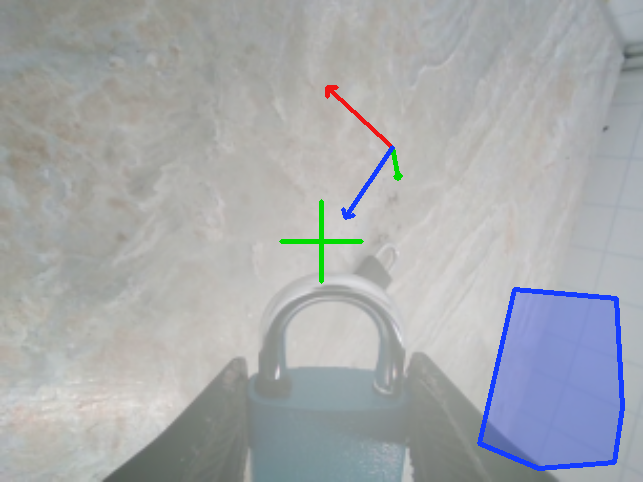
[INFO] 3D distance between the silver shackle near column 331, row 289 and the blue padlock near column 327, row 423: 0.03 meters
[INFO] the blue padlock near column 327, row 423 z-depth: 0.08 meters
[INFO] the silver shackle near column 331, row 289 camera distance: 0.09 meters
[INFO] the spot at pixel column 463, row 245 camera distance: 0.39 meters
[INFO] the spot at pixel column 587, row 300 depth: 0.60 meters
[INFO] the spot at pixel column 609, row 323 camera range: 0.57 meters
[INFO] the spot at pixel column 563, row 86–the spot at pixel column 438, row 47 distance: 0.24 meters
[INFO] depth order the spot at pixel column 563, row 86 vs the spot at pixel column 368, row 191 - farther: The spot at pixel column 563, row 86
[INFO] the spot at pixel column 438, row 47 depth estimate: 0.31 meters
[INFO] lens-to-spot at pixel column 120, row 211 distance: 0.19 meters
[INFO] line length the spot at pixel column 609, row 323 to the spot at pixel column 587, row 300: 0.04 meters
